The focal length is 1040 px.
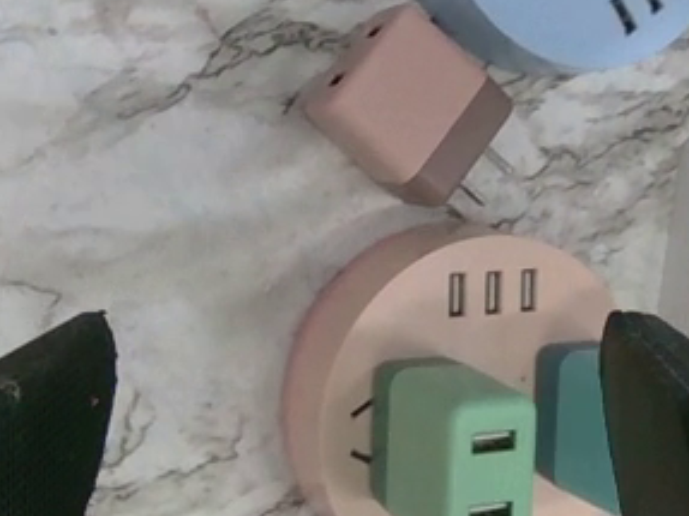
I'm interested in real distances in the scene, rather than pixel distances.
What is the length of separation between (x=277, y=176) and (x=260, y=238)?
0.019m

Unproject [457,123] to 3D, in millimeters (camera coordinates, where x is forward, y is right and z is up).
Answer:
(293, 32, 38)

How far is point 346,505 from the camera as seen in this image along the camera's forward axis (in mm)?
292

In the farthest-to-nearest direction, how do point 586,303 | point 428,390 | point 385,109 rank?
point 586,303 > point 385,109 > point 428,390

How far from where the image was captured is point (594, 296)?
0.316 meters

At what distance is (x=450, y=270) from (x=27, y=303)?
115 mm

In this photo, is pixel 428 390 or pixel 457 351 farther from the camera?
pixel 457 351

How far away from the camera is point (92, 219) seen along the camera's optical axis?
0.934 feet

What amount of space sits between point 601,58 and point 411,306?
94mm

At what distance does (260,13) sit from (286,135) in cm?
3.6

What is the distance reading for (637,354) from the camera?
12.8cm

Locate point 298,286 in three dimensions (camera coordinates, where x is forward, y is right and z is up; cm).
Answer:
(31.0, -1.3, -0.8)

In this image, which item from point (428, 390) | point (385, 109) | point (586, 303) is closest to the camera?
point (428, 390)

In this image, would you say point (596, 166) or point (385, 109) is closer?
point (385, 109)

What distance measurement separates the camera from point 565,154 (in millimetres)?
339

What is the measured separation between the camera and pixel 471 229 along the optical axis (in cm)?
31.1

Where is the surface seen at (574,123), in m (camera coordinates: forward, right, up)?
(0.339, 0.077, 0.045)

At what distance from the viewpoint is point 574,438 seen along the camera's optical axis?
292 millimetres

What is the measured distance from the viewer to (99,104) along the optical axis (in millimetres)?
281

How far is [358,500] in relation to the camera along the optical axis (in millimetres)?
293

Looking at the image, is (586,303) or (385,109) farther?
(586,303)

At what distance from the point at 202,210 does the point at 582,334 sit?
12.0 centimetres

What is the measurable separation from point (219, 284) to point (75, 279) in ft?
0.131
